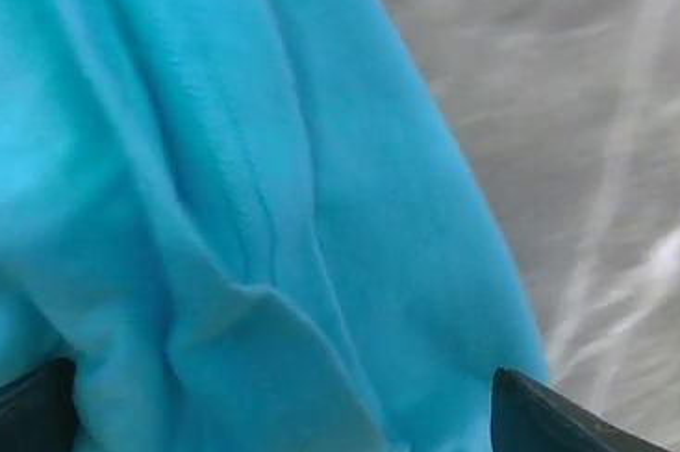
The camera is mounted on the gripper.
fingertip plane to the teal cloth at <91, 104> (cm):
3
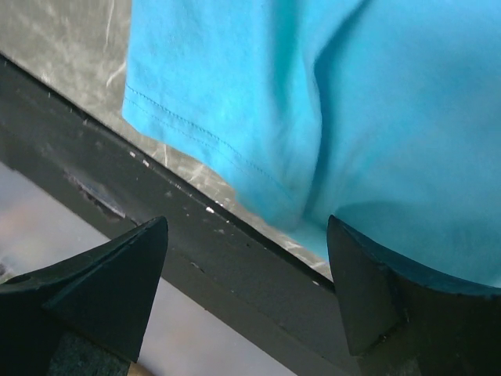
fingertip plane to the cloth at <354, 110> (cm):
2
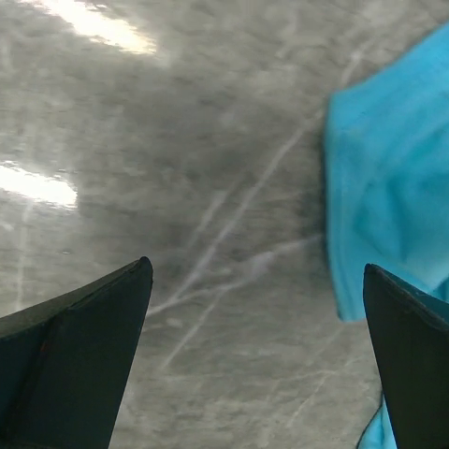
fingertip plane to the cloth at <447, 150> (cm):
7
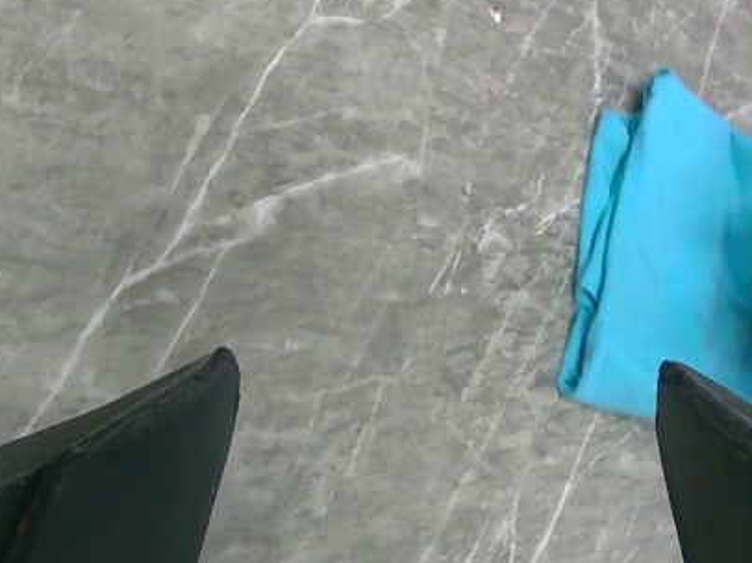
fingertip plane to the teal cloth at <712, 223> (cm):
29
